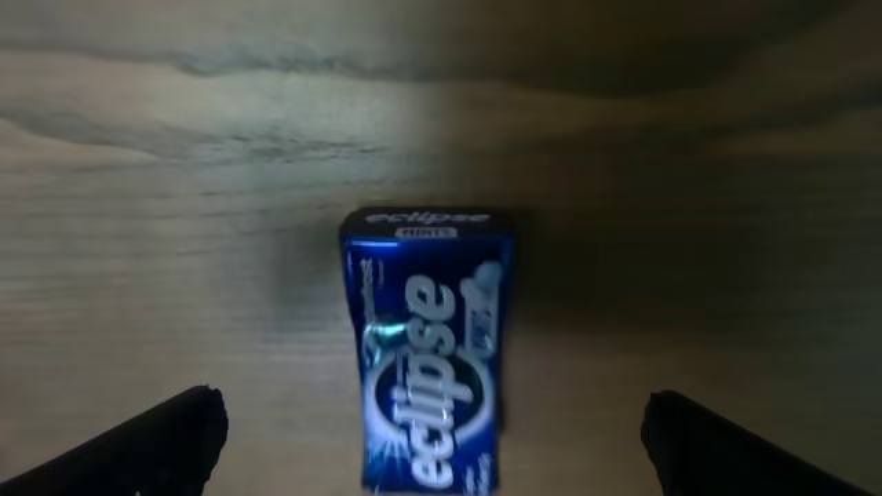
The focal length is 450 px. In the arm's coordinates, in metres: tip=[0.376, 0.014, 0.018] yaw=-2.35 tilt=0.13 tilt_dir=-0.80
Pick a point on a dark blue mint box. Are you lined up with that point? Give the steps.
Dark blue mint box: at (427, 255)
Going straight down, the gripper lands at: (440, 369)
Offset right in the image ≈ -0.003 m
Offset up in the image ≈ 0.029 m
Image right, in the arm's axes = (cos(yaw), sin(yaw)) = (cos(-2.35), sin(-2.35)) = (-0.703, -0.711)
Image up, in the arm's axes = (-sin(yaw), cos(yaw)) = (0.711, -0.703)
Move = offset right × image right + offset up × image up = -0.003 × (-0.703, -0.711) + 0.029 × (0.711, -0.703) = (0.023, -0.018) m
Target = tip + move = (0.376, 0.014) + (0.023, -0.018) = (0.399, -0.004) m
Length of the move = √(0.023² + (-0.018)²) = 0.029 m
Lined up (within 0.02 m)? 0.029 ≥ 0.02, so no
